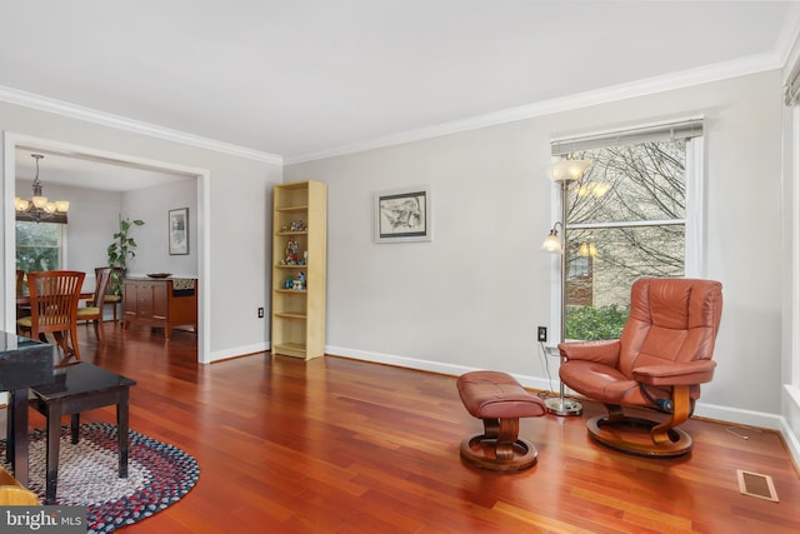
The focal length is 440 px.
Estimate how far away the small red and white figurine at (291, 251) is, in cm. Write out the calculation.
Opposite edges: (292, 238), (291, 265)
Physical span ~ 32.1 cm
Span in pixels = sqrt((292 - 291)**2 + (265 - 238)**2) = 27 px
Depth = focal length * physical span / span in pixels = 440 * 32.1 / 27 = 523.1 cm
